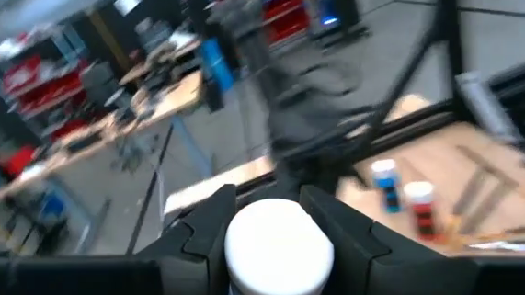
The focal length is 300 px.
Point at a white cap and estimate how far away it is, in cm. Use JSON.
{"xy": [279, 251], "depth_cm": 7.2}
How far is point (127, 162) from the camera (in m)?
3.637
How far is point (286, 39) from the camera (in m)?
4.192
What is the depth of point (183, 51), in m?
3.476
